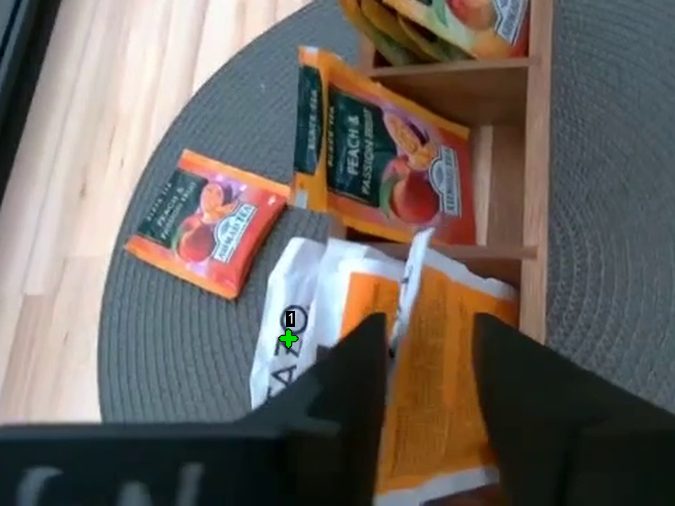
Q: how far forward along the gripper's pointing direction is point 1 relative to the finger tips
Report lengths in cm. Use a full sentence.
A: Looking down the gripper's axis, the fingertips are behind point 1 by 2.8 cm.
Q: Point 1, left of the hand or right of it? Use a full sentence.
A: Compared with the jaws, point 1 is off to the left.
